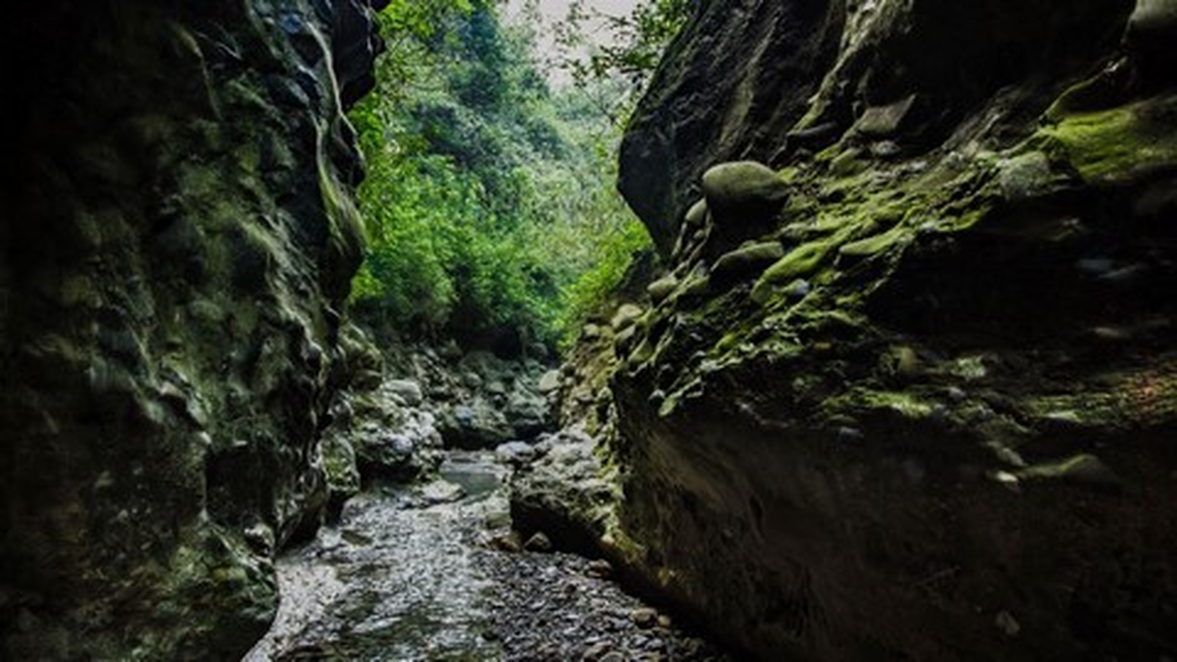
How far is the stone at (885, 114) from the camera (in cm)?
430.5
